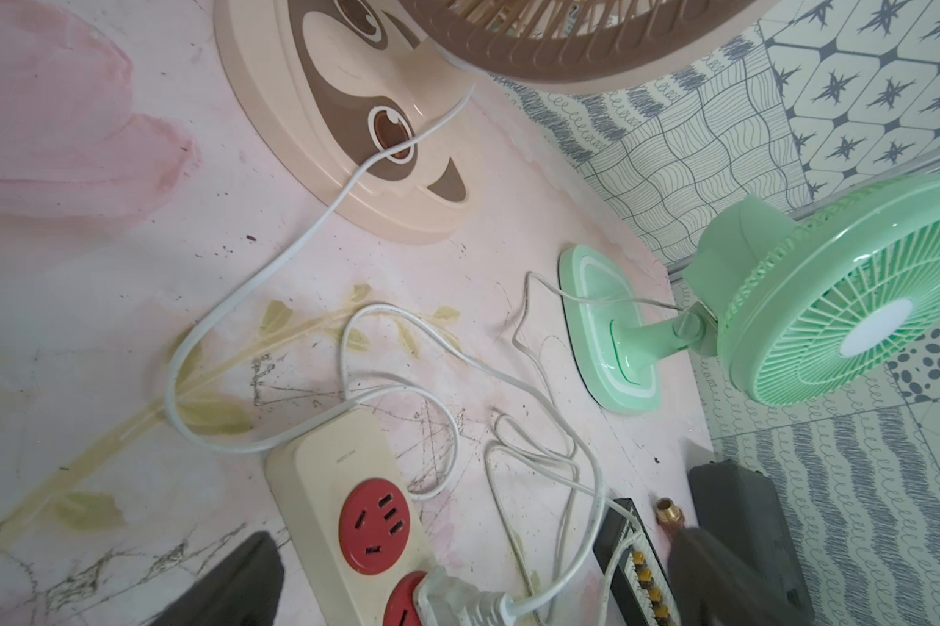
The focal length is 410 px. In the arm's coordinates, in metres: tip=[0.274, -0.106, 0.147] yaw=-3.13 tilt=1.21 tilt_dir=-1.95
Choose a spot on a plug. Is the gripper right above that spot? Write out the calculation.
Plug: at (454, 608)
Going straight down, the gripper lands at: (256, 578)
Gap right in the image: about 0.066 m
Gap up in the image: about -0.010 m
Image right, in the arm's axes = (cos(yaw), sin(yaw)) = (cos(-3.13), sin(-3.13)) = (-1.000, -0.012)
Image up, in the arm's axes = (-sin(yaw), cos(yaw)) = (0.012, -1.000)
Move = gap right * image right + gap up * image up = 0.066 * (-1.000, -0.012) + (-0.010) * (0.012, -1.000) = (-0.066, 0.009) m
Goal = tip + move = (0.274, -0.106) + (-0.066, 0.009) = (0.208, -0.097) m
Length of the move = sqrt((-0.066)^2 + 0.009^2) = 0.067 m
Lined up (within 0.02 m)? 0.067 >= 0.02, so no
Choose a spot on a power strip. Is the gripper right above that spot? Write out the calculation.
Power strip: at (336, 481)
Going straight down, the gripper lands at: (256, 578)
Gap right in the image: about 0.013 m
Gap up in the image: about 0.035 m
Image right, in the arm's axes = (cos(yaw), sin(yaw)) = (cos(-3.13), sin(-3.13)) = (-1.000, -0.012)
Image up, in the arm's axes = (-sin(yaw), cos(yaw)) = (0.012, -1.000)
Move = gap right * image right + gap up * image up = 0.013 * (-1.000, -0.012) + 0.035 * (0.012, -1.000) = (-0.013, -0.035) m
Goal = tip + move = (0.274, -0.106) + (-0.013, -0.035) = (0.261, -0.141) m
Length of the move = sqrt((-0.013)^2 + (-0.035)^2) = 0.037 m
Lined up (within 0.02 m)? 0.037 >= 0.02, so no
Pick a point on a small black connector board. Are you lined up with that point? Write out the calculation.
Small black connector board: at (641, 587)
Going straight down, the gripper lands at: (256, 578)
Gap right in the image: about 0.331 m
Gap up in the image: about 0.004 m
Image right, in the arm's axes = (cos(yaw), sin(yaw)) = (cos(-3.13), sin(-3.13)) = (-1.000, -0.012)
Image up, in the arm's axes = (-sin(yaw), cos(yaw)) = (0.012, -1.000)
Move = gap right * image right + gap up * image up = 0.331 * (-1.000, -0.012) + 0.004 * (0.012, -1.000) = (-0.331, -0.008) m
Goal = tip + move = (0.274, -0.106) + (-0.331, -0.008) = (-0.057, -0.114) m
Length of the move = sqrt((-0.331)^2 + (-0.008)^2) = 0.331 m
Lined up (within 0.02 m)? 0.331 >= 0.02, so no
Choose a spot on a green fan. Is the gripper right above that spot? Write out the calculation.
Green fan: at (820, 295)
Going straight down, the gripper lands at: (256, 578)
Gap right in the image: about 0.272 m
Gap up in the image: about 0.168 m
Image right, in the arm's axes = (cos(yaw), sin(yaw)) = (cos(-3.13), sin(-3.13)) = (-1.000, -0.012)
Image up, in the arm's axes = (-sin(yaw), cos(yaw)) = (0.012, -1.000)
Move = gap right * image right + gap up * image up = 0.272 * (-1.000, -0.012) + 0.168 * (0.012, -1.000) = (-0.270, -0.171) m
Goal = tip + move = (0.274, -0.106) + (-0.270, -0.171) = (0.004, -0.277) m
Length of the move = sqrt((-0.270)^2 + (-0.171)^2) = 0.320 m
Lined up (within 0.02 m)? 0.320 >= 0.02, so no
